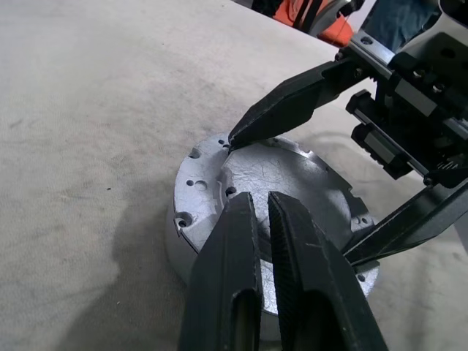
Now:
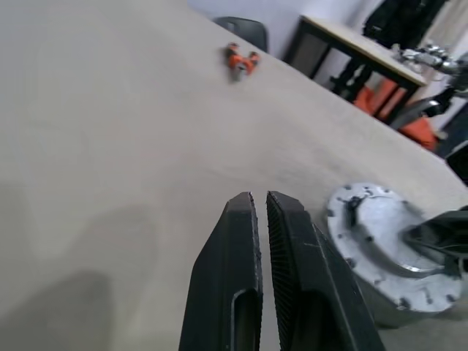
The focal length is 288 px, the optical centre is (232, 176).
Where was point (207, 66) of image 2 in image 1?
out of view
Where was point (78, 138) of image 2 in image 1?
out of view
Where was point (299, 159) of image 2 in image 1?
[149, 90]
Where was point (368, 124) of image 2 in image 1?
[262, 27]
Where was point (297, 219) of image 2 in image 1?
on the gripper
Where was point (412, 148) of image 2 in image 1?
[317, 46]
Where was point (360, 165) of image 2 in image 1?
[248, 79]
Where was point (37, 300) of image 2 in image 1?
out of view
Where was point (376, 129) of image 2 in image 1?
[272, 31]
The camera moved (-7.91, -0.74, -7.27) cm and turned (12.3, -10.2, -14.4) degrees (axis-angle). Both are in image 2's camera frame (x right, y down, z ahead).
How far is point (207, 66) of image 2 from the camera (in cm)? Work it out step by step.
Match in image 1: out of view, so can't triangulate
Estimated depth ≈ 39.3 cm
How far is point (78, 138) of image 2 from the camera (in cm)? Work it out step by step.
Match in image 1: out of view, so can't triangulate
Estimated depth ≈ 19.2 cm
